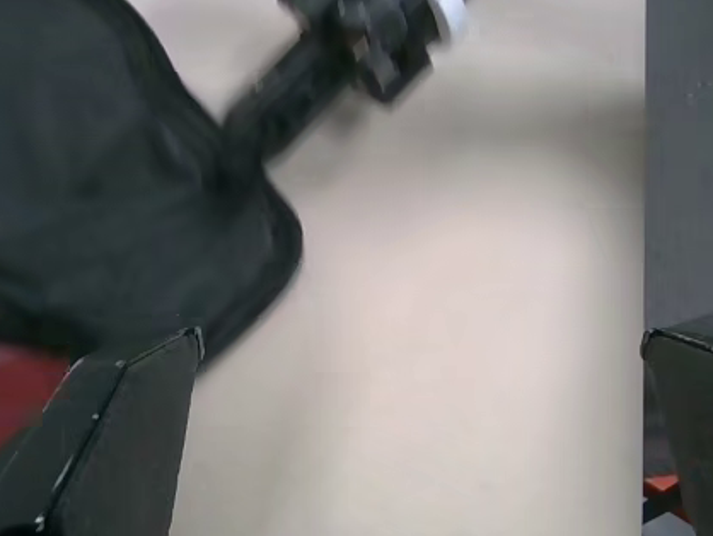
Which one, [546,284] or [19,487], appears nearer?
[19,487]

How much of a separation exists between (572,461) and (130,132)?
0.718 feet

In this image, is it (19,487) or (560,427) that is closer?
(19,487)

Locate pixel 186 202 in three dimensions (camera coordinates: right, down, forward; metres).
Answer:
(-0.066, -0.026, 0.267)

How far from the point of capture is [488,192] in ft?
1.010

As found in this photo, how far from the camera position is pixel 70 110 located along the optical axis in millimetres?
291

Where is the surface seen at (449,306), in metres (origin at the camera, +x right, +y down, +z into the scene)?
(0.037, 0.016, 0.270)

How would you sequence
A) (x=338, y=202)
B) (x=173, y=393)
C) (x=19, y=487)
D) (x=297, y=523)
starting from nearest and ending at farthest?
(x=19, y=487) < (x=173, y=393) < (x=297, y=523) < (x=338, y=202)

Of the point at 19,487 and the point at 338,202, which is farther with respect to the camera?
the point at 338,202

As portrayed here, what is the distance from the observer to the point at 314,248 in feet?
0.921

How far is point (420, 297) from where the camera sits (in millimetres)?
271

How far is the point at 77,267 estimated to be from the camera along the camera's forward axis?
0.807 ft

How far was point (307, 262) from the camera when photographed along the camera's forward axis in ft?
0.908

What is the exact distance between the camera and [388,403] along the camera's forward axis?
0.244 meters

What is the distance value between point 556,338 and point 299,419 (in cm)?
10.7

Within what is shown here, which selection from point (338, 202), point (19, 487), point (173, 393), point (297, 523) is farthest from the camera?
point (338, 202)

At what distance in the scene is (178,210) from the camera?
26.4cm

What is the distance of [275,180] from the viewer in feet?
0.983

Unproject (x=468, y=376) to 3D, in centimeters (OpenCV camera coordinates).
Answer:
(4.2, 4.1, 25.3)

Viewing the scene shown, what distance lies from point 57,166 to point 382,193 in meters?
0.135

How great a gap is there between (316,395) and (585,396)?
0.102 metres

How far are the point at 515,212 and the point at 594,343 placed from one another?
0.070m
